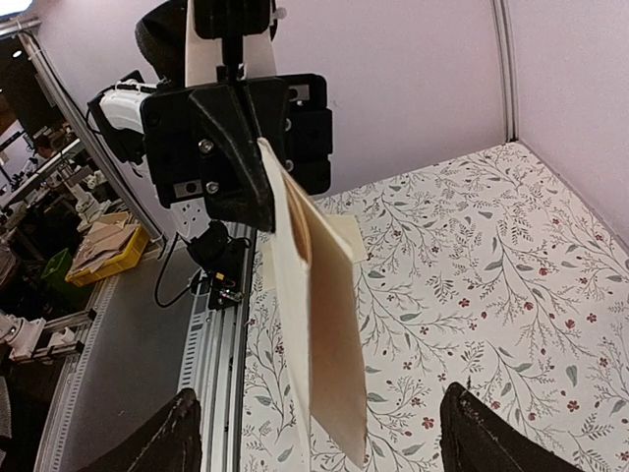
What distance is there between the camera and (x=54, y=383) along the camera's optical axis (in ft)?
2.132

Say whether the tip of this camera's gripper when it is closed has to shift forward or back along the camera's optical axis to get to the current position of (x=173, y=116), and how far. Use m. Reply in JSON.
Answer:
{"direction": "forward", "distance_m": 0.054}

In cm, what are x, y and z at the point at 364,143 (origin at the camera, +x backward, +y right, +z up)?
(-78.5, 11.7, 21.9)

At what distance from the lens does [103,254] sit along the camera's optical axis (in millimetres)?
888

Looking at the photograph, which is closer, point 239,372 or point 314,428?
point 314,428

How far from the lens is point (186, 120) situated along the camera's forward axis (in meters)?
0.148

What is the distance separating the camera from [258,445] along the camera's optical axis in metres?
0.423

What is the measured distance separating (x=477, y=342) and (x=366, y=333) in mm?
174

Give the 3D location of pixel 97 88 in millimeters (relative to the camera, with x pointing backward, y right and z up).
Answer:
(-616, -507, 339)

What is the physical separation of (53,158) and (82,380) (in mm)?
625

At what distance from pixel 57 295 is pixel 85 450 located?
3.019 metres

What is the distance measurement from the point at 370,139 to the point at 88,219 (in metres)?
1.220

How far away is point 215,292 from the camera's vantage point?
672 millimetres

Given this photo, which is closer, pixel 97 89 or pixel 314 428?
pixel 314 428

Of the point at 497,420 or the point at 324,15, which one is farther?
the point at 324,15

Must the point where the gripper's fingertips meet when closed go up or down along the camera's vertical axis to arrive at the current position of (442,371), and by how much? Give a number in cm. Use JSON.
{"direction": "down", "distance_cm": 14.0}

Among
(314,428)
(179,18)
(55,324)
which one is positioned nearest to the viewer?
(179,18)

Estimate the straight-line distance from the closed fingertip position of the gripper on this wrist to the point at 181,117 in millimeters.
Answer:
139

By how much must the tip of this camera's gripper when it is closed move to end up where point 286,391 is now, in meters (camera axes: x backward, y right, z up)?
(-0.387, -0.047, -0.192)

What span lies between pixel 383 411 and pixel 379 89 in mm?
638

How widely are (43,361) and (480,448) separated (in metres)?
1.134

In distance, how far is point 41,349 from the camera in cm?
74.2

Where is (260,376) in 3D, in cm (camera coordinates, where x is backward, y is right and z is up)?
(-51.5, -9.0, -23.4)

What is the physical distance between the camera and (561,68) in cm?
46.8

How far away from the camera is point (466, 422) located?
73 millimetres

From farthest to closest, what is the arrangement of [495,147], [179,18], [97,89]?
[495,147] > [97,89] > [179,18]

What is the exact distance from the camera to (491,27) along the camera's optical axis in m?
0.598
